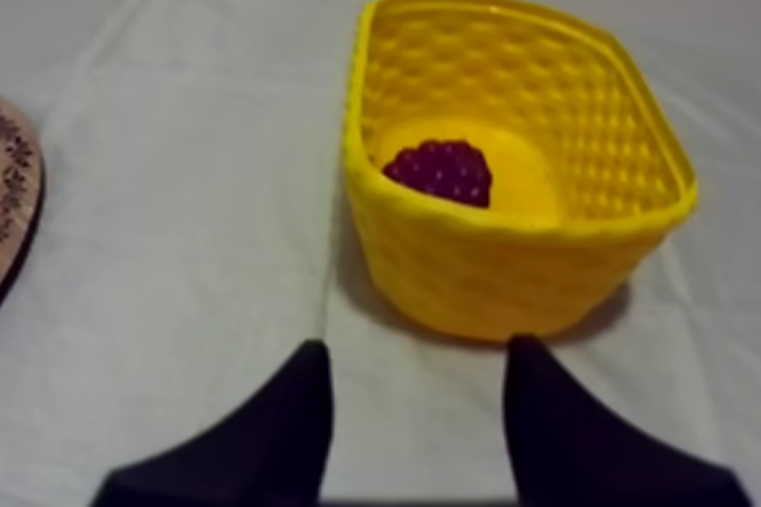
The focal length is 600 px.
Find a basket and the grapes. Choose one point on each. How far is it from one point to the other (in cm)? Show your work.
Basket: at (495, 275), depth ≈ 27.2 cm
Grapes: at (441, 171), depth ≈ 35.1 cm
Difference in the image plane ≈ 5.9 cm
Depth difference = 35.1 - 27.2 = 7.9 cm
Straight-line distance = √(difference in the image plane² + depth difference²) = √(5.9² + 7.9²) = 9.9 cm
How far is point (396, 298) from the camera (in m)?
0.315
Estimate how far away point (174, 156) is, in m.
0.375
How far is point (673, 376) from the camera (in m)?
0.333
